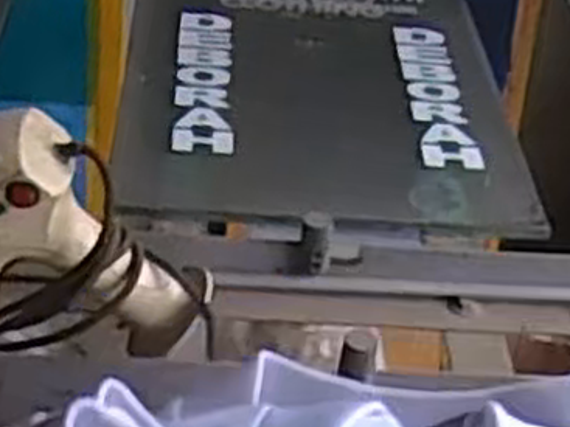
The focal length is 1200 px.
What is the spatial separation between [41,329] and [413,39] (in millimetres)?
735

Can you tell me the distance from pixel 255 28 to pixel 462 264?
545 mm

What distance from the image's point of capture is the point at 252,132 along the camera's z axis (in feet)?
4.16

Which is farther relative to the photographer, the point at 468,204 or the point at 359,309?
the point at 468,204

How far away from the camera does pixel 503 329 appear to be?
101.4 centimetres

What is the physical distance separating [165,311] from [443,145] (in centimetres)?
44.5

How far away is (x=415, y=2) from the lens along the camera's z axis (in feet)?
5.21

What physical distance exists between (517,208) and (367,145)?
0.598ft

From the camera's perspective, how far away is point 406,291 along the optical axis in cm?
102.3

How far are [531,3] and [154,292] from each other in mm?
1610

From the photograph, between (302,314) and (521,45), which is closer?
(302,314)

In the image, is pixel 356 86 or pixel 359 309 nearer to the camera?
pixel 359 309

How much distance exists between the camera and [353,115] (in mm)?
1312

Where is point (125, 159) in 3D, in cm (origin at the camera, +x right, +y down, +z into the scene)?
(-16.0, -5.4, 120.0)

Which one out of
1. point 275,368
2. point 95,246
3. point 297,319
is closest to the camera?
point 275,368

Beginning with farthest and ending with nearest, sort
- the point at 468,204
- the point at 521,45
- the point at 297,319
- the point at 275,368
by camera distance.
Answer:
the point at 521,45 → the point at 468,204 → the point at 297,319 → the point at 275,368

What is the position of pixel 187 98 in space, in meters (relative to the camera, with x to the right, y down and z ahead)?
(-0.106, -0.125, 1.307)

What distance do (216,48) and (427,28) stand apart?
0.920ft

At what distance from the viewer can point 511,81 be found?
2.40 meters

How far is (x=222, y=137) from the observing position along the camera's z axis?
1.25 m

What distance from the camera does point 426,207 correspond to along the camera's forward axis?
116.2 cm

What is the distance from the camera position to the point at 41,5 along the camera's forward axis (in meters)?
2.37

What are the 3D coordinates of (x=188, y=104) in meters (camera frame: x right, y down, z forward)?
(-0.104, -0.117, 1.298)
